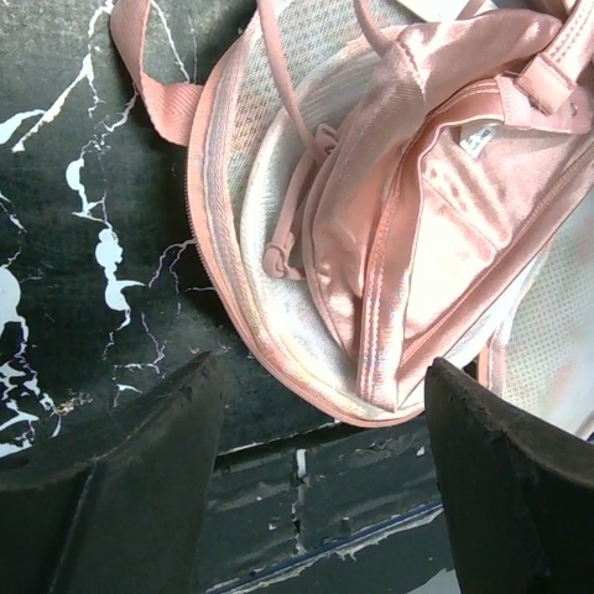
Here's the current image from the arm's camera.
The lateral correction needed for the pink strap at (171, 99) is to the left.
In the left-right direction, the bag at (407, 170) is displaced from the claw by 30 mm right.
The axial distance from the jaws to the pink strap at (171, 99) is 74 mm.
